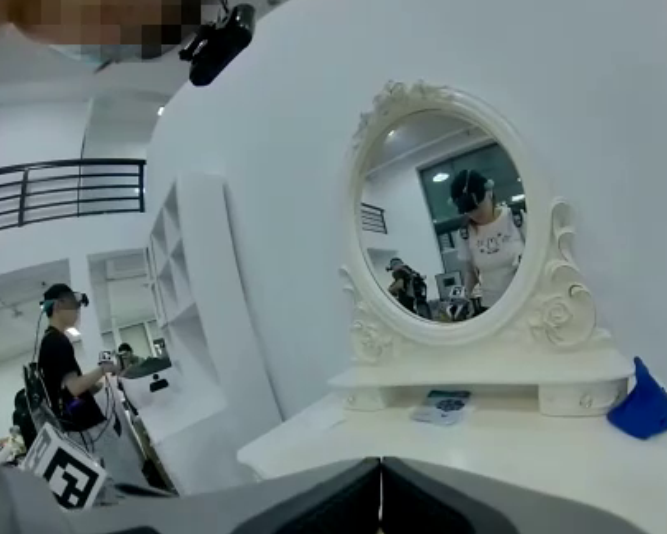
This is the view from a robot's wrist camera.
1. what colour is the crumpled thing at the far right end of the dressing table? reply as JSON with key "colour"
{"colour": "blue"}
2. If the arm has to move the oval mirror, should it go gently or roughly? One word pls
Gently
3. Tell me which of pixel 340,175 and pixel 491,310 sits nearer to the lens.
pixel 491,310
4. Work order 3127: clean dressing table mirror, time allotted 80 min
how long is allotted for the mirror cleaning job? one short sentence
The job is allotted 80 min.
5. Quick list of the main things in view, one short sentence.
There's a dressing table with an oval mirror, a shelving unit, a balcony railing, a cube with a printed marker and people wearing headgear.
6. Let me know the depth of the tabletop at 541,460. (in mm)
220
